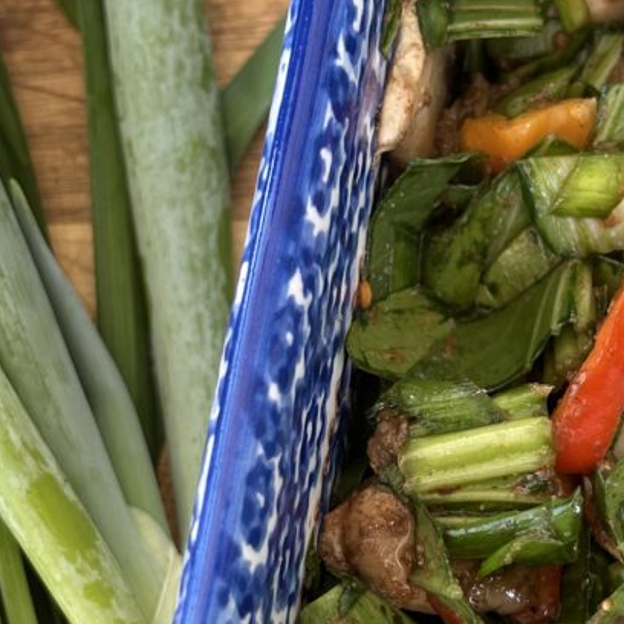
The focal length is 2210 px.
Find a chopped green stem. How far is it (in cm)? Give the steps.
Position in the image: (476, 456)
Edges: (398, 470), (552, 441)
Size in pixels = sqrt((552 - 398)^2 + (470 - 441)^2) = 157 px
Physical size ≈ 2.2 cm
Distance = focal length * physical size / size in pixels = 2210 * 2.2 / 157 = 31.0 cm
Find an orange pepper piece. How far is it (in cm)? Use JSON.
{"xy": [615, 355], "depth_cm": 30.3}
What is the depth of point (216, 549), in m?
0.280
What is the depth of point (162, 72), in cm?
37.4
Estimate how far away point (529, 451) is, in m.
0.302
